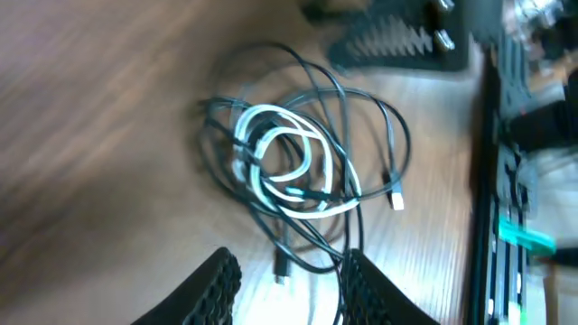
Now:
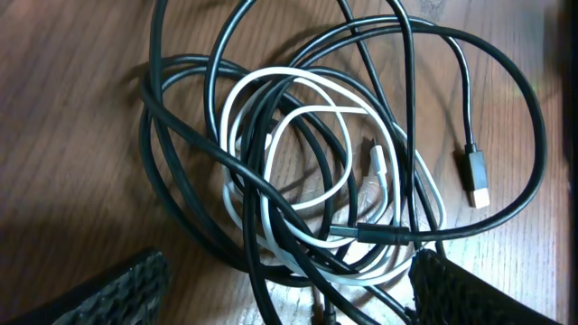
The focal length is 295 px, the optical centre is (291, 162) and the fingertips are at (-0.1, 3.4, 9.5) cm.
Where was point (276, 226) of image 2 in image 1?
[262, 184]
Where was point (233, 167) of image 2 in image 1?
[243, 149]
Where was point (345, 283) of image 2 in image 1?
[294, 216]
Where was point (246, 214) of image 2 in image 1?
[246, 173]
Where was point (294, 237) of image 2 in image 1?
[271, 193]
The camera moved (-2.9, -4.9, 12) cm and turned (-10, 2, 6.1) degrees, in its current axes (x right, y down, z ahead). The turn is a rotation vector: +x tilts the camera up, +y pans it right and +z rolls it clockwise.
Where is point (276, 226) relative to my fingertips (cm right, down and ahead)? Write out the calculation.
Same point in image 1: (262, 184)
Lens distortion: small
Without the rotation = (262, 184) rotated by (10, -2, -6.1) degrees = (251, 136)
Parallax in y = 136 - 226 = -90 px
Pixels from centre = 136 - 162 = -26 px
Depth = (focal length * move down - pixels from centre * move ahead) / parallax = (295 * (-4.9) - (-26) * 12) / (-90) = (-1445.5 - (-312)) / (-90) = -1133.5 / (-90) = 12.6 cm
Right of the camera = (x - centre x) * depth / focal length = (276 - 291) * 12.6 / 295 = -0.6 cm
Down from the camera = (y - centre y) * depth / focal length = (226 - 162) * 12.6 / 295 = 2.7 cm
Offset = (right, down, depth) - fingertips = (-0.6, 2.7, 12.6) - (-0.1, 3.4, 9.5) = (-0.5, -0.7, 3.1) cm
Between the fingers? no
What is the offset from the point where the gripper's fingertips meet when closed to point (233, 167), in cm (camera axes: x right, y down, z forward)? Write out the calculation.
Same point in image 1: (243, 149)
Lens distortion: small
Without the rotation = (243, 149) rotated by (10, -2, -6.1) degrees = (227, 102)
Parallax in y = 102 - 167 = -65 px
Pixels from centre = 102 - 162 = -60 px
Depth = (focal length * move down - pixels from centre * move ahead) / parallax = (295 * (-4.9) - (-60) * 12) / (-65) = (-1445.5 - (-720)) / (-65) = -725.5 / (-65) = 11.2 cm
Right of the camera = (x - centre x) * depth / focal length = (233 - 291) * 11.2 / 295 = -2.2 cm
Down from the camera = (y - centre y) * depth / focal length = (167 - 162) * 11.2 / 295 = 0.2 cm
Offset = (right, down, depth) - fingertips = (-2.2, 0.2, 11.2) - (-0.1, 3.4, 9.5) = (-2.1, -3.2, 1.7) cm
Between the fingers? no
